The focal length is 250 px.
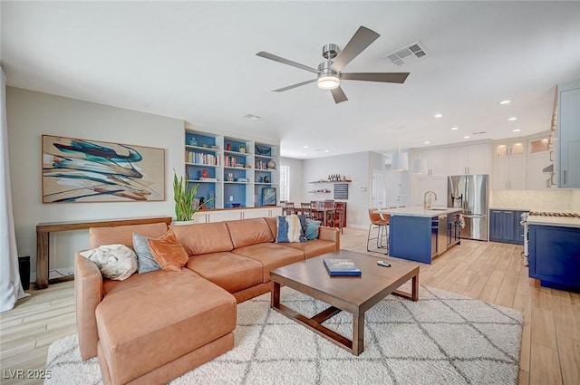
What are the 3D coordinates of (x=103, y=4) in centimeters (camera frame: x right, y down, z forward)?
(-135, -136, 178)

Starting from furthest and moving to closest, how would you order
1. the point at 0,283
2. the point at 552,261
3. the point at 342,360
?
1. the point at 552,261
2. the point at 0,283
3. the point at 342,360

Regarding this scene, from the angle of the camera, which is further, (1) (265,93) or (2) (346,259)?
(1) (265,93)

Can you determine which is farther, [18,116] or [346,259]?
[18,116]

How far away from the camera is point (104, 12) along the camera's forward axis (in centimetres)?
186

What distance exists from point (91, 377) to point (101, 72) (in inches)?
116

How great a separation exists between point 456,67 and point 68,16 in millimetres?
3562

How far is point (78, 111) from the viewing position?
362 cm

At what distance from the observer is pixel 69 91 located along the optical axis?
3.34 metres

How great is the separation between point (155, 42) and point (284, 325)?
2790 mm

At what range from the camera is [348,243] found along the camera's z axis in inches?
231

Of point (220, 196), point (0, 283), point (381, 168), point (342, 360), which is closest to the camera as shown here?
point (342, 360)

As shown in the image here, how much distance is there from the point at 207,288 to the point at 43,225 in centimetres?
282

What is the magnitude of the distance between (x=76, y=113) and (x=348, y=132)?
4886mm

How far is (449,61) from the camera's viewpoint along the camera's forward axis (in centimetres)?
250

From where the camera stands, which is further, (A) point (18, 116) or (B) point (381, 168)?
(B) point (381, 168)

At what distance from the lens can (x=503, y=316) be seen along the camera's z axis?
93.2 inches

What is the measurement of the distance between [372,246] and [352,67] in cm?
397

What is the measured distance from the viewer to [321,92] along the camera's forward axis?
3.37 m

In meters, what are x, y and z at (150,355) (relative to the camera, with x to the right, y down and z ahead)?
(-0.79, 0.93, 1.40)

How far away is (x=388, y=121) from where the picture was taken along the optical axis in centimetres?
468

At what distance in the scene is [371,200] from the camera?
8148mm

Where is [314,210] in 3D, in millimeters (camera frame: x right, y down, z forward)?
(695, 524, 7121)
